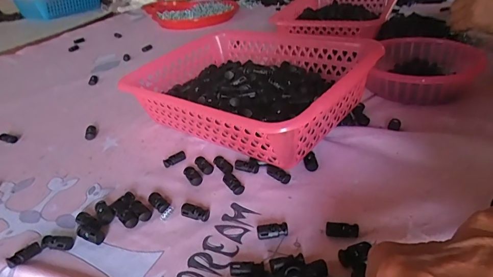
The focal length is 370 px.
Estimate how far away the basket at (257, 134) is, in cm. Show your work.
Endpoints: (117, 83), (360, 100)
Real size: about 32.8 cm
Size in pixels = sqrt((360 - 117)^2 + (100 - 83)^2) = 244 px
Distance from the camera = focal length * real size / size in pixels = 370 * 32.8 / 244 = 49.7 cm
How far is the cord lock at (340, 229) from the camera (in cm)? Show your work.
Endpoints: (325, 229), (359, 231)
Real size: about 2.9 cm
Size in pixels = sqrt((359 - 325)^2 + (231 - 229)^2) = 34 px
Distance from the camera = focal length * real size / size in pixels = 370 * 2.9 / 34 = 31.6 cm
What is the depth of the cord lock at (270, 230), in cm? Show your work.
Endpoints: (256, 232), (288, 228)
Real size: about 2.8 cm
Size in pixels = sqrt((288 - 256)^2 + (232 - 228)^2) = 32 px
Distance from the camera = focal length * real size / size in pixels = 370 * 2.8 / 32 = 32.4 cm
